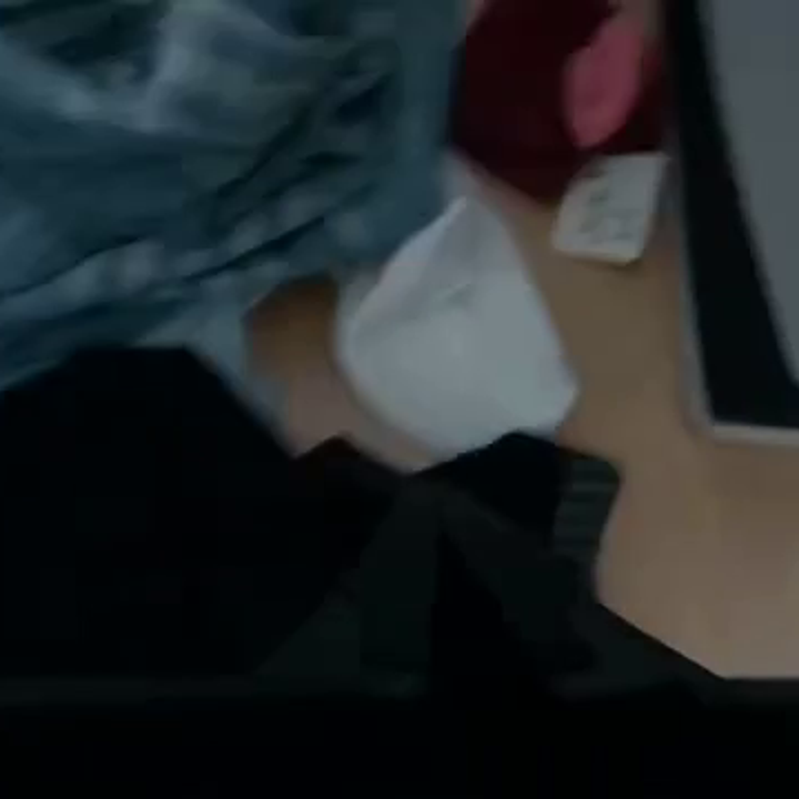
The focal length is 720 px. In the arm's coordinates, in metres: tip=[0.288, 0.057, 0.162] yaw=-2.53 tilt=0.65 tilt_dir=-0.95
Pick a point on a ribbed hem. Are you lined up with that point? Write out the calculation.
Ribbed hem: at (564, 493)
Where the gripper would land, going straight down: (395, 579)
Gap right in the image ≈ 0.057 m
Gap up in the image ≈ 0.027 m
Image right, in the arm's axes = (cos(yaw), sin(yaw)) = (cos(-2.53), sin(-2.53)) = (-0.819, -0.574)
Image up, in the arm's axes = (-sin(yaw), cos(yaw)) = (0.574, -0.819)
Move = gap right · image right + gap up · image up = 0.057 · (-0.819, -0.574) + 0.027 · (0.574, -0.819) = (-0.031, -0.055) m
Target = tip + move = (0.288, 0.057) + (-0.031, -0.055) = (0.257, 0.002) m
Length of the move = √((-0.031)² + (-0.055)²) = 0.063 m
Lined up (within 0.02 m)? 0.063 ≥ 0.02, so no
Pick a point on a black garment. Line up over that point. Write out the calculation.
Black garment: at (94, 533)
Where the gripper would land, going straight down: (395, 579)
Gap right in the image ≈ -0.096 m
Gap up in the image ≈ 0.011 m
Image right, in the arm's axes = (cos(yaw), sin(yaw)) = (cos(-2.53), sin(-2.53)) = (-0.819, -0.574)
Image up, in the arm's axes = (-sin(yaw), cos(yaw)) = (0.574, -0.819)
Move = gap right · image right + gap up · image up = -0.096 · (-0.819, -0.574) + 0.011 · (0.574, -0.819) = (0.085, 0.046) m
Target = tip + move = (0.288, 0.057) + (0.085, 0.046) = (0.373, 0.103) m
Length of the move = √(0.085² + 0.046²) = 0.097 m
Lined up to begin with (within 0.02 m)? 0.097 ≥ 0.02, so no
